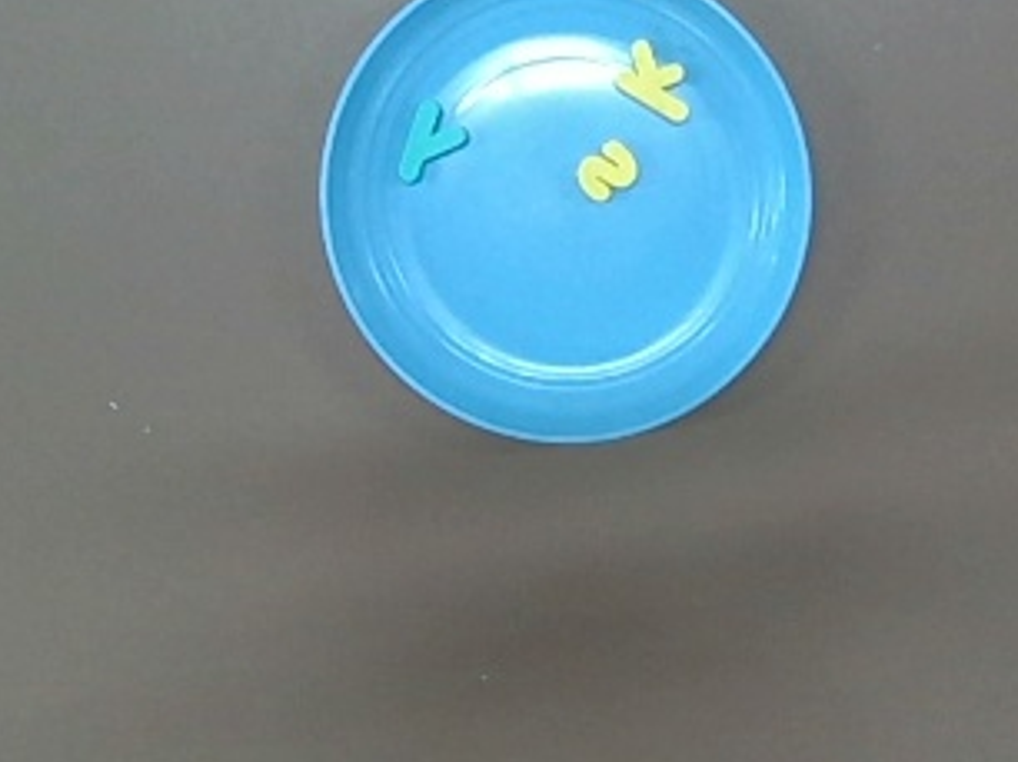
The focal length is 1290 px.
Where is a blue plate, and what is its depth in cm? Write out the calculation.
Position in the image: (547, 314)
Endpoints: (321, 197), (813, 197)
Size in pixels = 813 - 321 = 492 px
Real size ≈ 20.0 cm
Distance from the camera = focal length × real size / size in pixels = 1290 × 20.0 / 492 = 52.4 cm
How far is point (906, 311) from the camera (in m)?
0.56
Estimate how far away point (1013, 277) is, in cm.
55.5
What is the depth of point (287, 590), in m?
0.58
